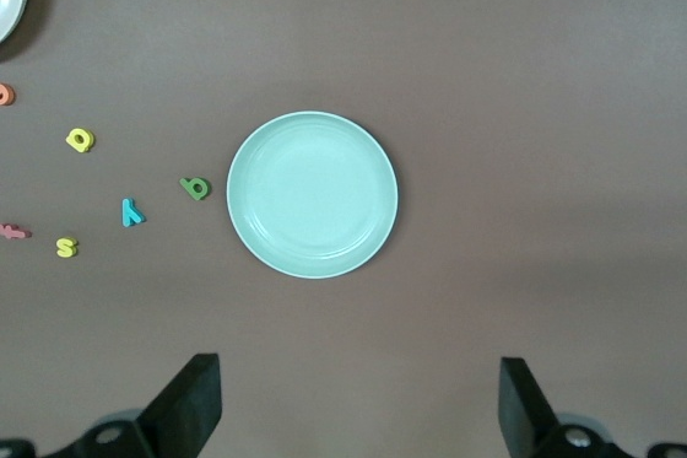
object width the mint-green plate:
19.8 centimetres
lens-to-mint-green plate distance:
57.1 centimetres
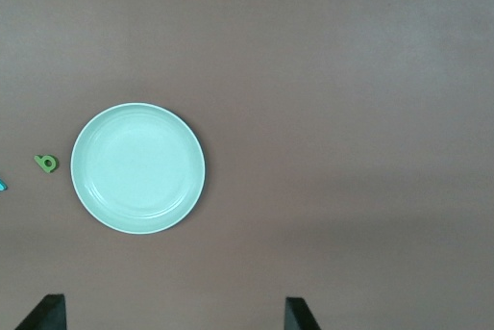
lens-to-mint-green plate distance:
57.0 centimetres
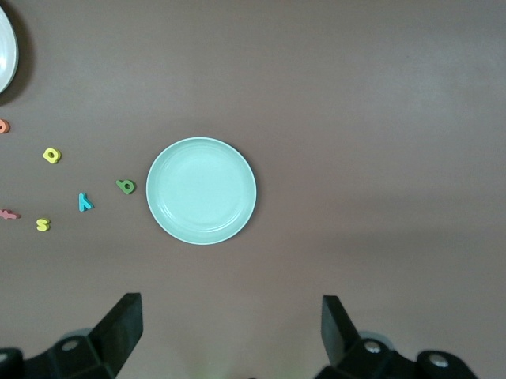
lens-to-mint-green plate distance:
57.2 centimetres
